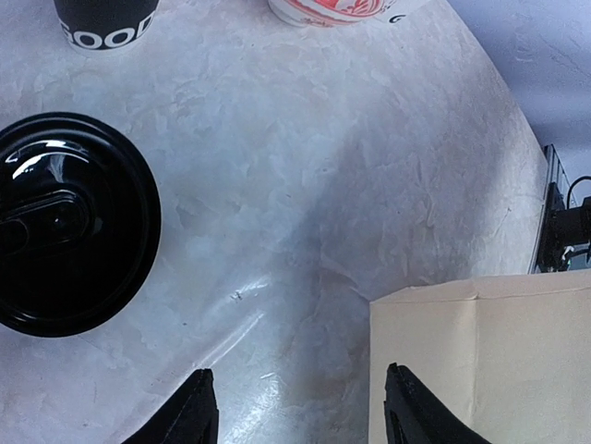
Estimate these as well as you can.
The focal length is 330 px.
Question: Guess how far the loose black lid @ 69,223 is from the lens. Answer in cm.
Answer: ~11.7 centimetres

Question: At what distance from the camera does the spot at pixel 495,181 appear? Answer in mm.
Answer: ~360 millimetres

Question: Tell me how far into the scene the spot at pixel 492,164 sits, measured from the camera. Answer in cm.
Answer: ~36.5 centimetres

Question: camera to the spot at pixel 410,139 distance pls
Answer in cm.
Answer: ~28.9 centimetres

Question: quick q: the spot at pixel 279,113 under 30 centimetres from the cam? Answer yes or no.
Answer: yes

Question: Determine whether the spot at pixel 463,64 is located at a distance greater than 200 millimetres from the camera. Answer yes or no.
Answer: yes

